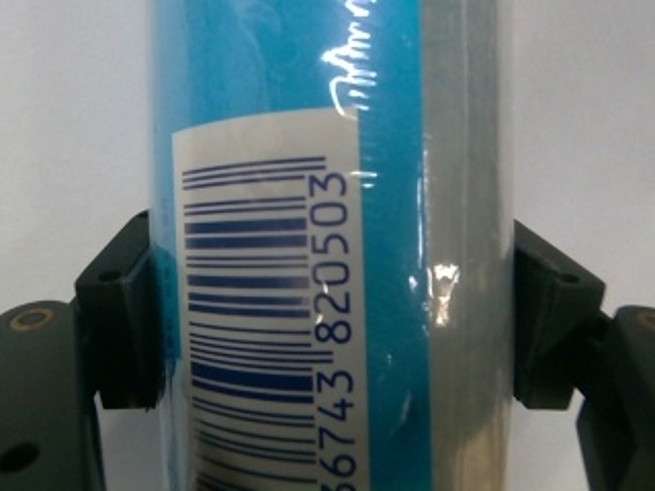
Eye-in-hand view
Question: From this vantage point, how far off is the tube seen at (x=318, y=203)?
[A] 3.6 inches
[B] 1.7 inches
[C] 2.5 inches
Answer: C

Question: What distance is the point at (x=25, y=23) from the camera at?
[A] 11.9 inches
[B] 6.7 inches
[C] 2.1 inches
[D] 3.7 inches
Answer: D

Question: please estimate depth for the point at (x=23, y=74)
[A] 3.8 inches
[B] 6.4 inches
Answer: A

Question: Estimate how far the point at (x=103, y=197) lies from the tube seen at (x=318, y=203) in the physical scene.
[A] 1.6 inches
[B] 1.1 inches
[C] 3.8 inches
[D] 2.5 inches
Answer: D

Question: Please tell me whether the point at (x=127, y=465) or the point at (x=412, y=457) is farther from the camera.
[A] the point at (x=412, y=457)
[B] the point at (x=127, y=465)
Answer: B

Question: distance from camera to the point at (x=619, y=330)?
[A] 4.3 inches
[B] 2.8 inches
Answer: B

